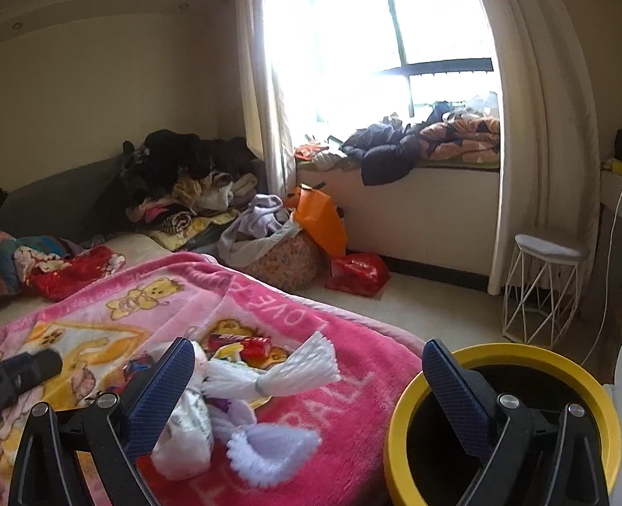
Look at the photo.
Which one's nearer, the foam netting near (284, 375) or the orange bag near (321, 220)?
The foam netting

Which one's nearer, pixel (248, 414) or pixel (102, 150)?
Pixel (248, 414)

Which one's nearer, the red bag near (357, 270) or pixel (270, 135)?
The red bag near (357, 270)

Which one's nearer, pixel (71, 288) or pixel (466, 329)?
Pixel (71, 288)

Which one's nearer, pixel (326, 196) or pixel (460, 348)?
Pixel (460, 348)

Measure the orange bag near (321, 220) to pixel (270, 135), straight line.
0.74 m

How far is pixel (71, 288) to the foam netting near (284, 375)?
1.01 m

